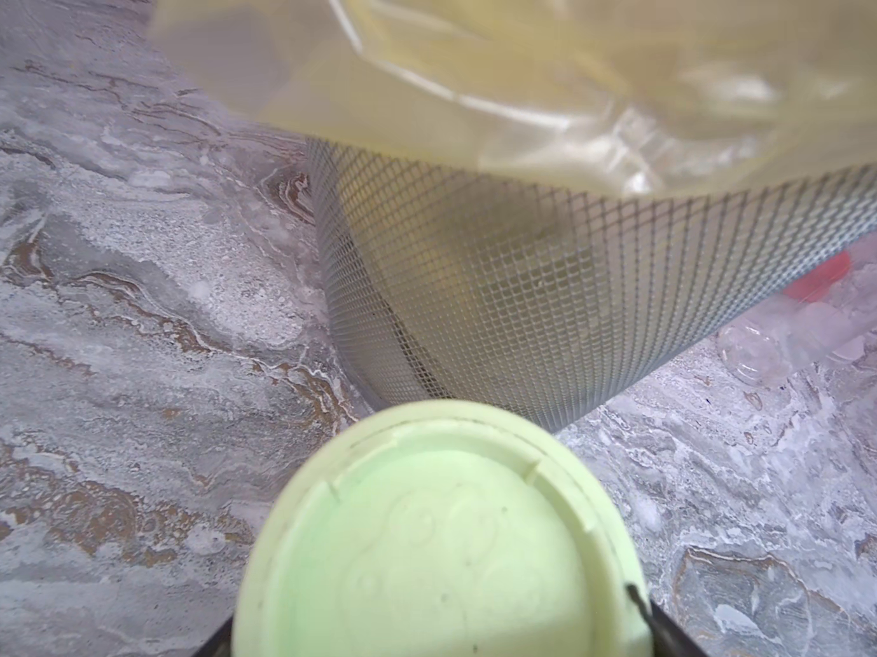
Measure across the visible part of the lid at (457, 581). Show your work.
True span ≈ 7.3 cm
Opposite edges: (242, 581), (645, 581)
Span in pixels = 645 - 242 = 403 px
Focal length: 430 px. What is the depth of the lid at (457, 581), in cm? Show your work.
Distance = focal length × true span / span in pixels = 430 × 7.3 / 403 = 7.8 cm
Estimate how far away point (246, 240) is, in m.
0.282
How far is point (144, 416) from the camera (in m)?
0.221
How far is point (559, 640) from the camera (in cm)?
7.5
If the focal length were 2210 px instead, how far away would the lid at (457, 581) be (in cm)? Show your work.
Distance = focal length × true span / span in pixels = 2210 × 7.3 / 403 = 40.0 cm
